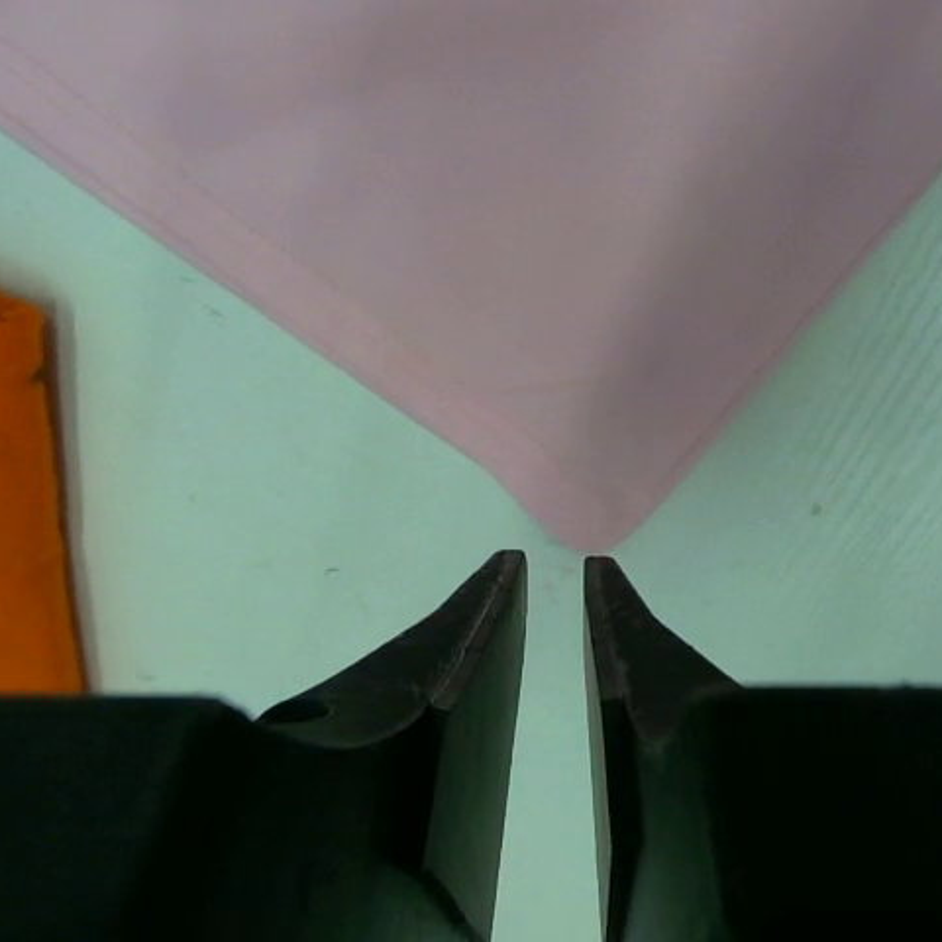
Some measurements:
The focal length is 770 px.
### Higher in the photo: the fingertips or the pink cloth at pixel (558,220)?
the pink cloth at pixel (558,220)

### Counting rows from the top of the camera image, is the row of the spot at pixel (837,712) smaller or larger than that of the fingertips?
larger

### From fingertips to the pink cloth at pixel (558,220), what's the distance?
9.5 centimetres

